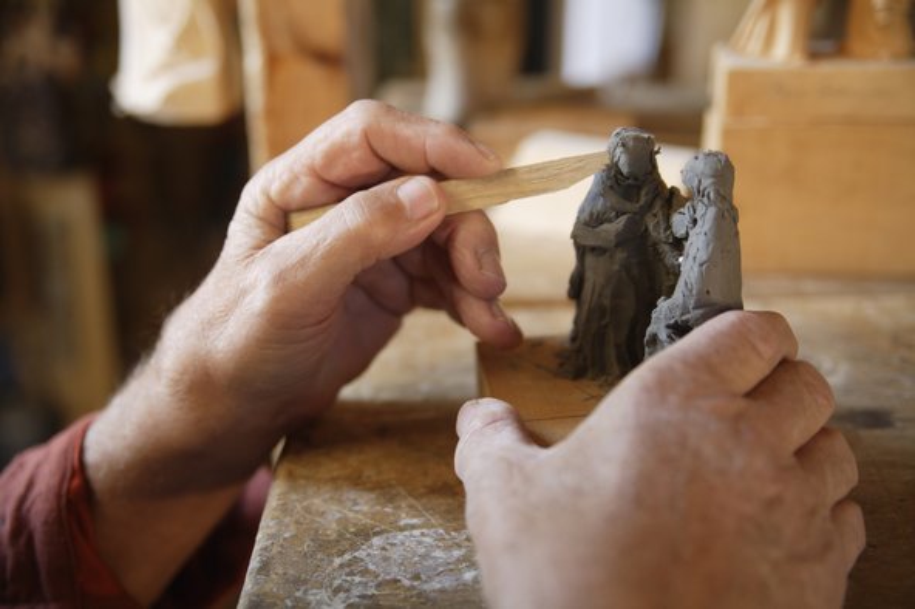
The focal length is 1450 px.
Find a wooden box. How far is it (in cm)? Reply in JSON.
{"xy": [819, 163], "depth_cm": 79.1}
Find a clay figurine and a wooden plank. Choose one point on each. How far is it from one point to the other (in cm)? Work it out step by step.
Clay figurine: pixel (619, 260), depth ≈ 59.4 cm
Wooden plank: pixel (538, 387), depth ≈ 59.4 cm
Offset in the image plane ≈ 6.2 cm
Depth offset = 59.4 - 59.4 = 0.0 cm
Total distance = sqrt(offset in the image plane^2 + depth offset^2) = sqrt(6.2^2 + 0.0^2) = 6.2 cm
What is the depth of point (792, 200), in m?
0.801
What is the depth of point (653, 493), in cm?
46.3
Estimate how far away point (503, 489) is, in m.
0.480
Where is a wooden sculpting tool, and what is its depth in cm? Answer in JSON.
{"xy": [498, 184], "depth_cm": 59.3}
